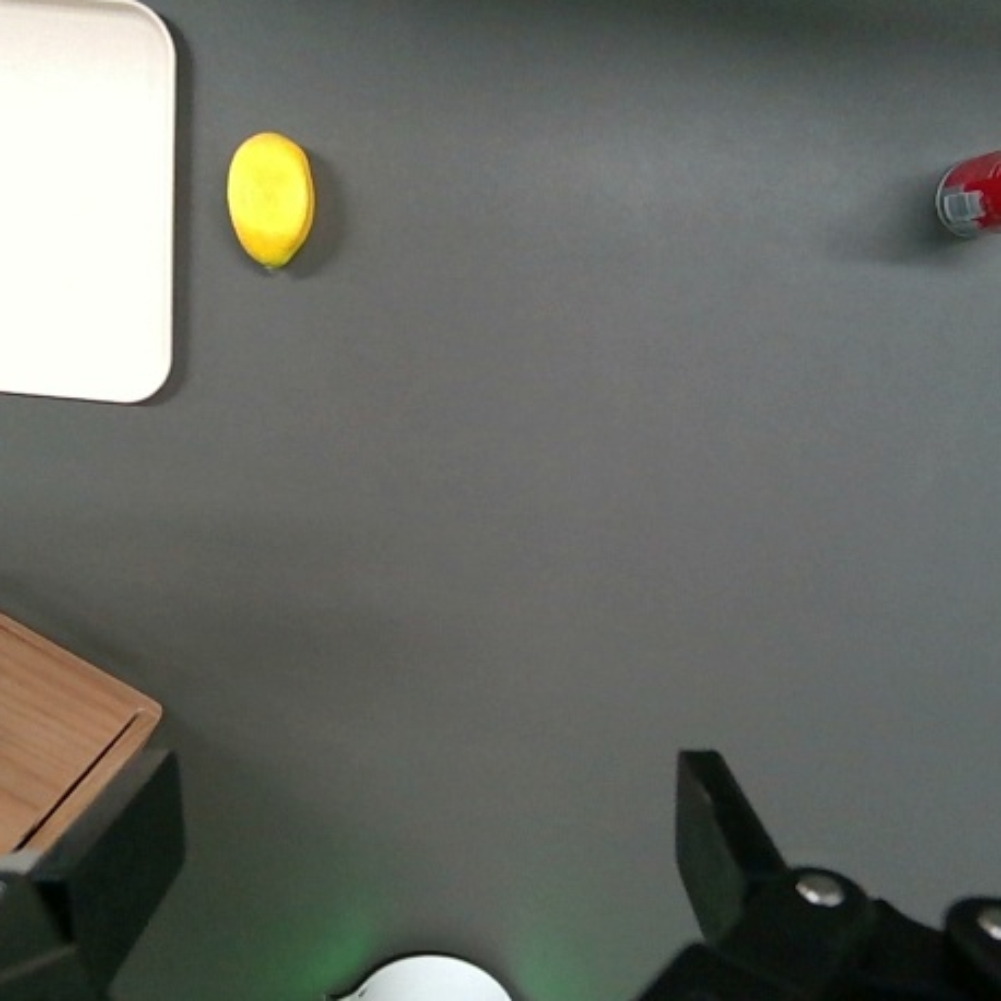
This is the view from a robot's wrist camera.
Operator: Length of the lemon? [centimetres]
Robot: 8.6
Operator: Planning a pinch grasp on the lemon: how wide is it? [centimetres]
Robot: 5.5
